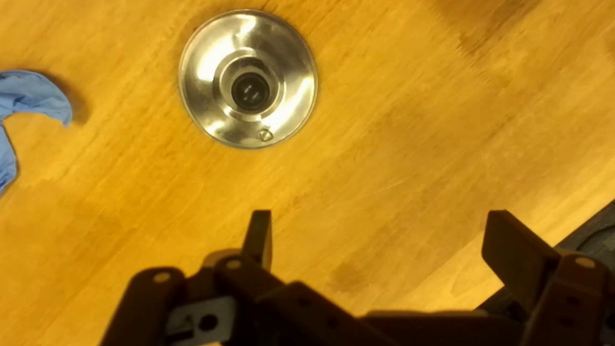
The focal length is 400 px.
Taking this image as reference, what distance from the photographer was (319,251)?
1.139 ft

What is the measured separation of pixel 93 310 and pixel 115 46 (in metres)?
0.229

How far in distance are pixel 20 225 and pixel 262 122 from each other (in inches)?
8.20

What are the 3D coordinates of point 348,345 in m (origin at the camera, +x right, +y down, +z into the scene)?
(0.008, 0.033, 0.075)

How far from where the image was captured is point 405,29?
0.282 metres

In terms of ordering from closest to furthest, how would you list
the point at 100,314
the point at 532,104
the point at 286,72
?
the point at 286,72, the point at 532,104, the point at 100,314

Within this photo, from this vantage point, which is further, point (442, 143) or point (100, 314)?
point (100, 314)

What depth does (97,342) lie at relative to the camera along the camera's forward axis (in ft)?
1.183

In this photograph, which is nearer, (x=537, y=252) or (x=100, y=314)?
(x=537, y=252)

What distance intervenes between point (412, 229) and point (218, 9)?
235mm

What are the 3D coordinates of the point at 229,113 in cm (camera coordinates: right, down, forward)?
(-5.4, -4.1, 27.6)

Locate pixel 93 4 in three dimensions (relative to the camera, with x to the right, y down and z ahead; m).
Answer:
(-0.136, -0.107, 0.255)

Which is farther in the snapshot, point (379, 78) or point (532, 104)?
point (532, 104)

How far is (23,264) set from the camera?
323mm

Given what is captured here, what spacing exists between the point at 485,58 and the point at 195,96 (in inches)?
8.37

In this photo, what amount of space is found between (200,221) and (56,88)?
137 mm

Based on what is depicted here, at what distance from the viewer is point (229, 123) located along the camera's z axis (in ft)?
0.917

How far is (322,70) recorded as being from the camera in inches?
11.28

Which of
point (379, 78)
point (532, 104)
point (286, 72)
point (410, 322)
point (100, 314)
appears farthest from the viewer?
point (100, 314)

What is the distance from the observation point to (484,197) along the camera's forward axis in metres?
0.345

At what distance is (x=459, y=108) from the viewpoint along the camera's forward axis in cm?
31.0

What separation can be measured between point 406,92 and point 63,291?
1.070 ft

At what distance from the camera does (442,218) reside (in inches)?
13.71
